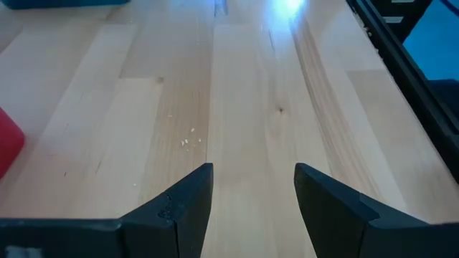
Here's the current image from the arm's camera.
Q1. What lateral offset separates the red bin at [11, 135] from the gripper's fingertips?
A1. From here, 7.1 inches to the left.

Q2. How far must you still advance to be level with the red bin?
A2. 2.8 inches or so.

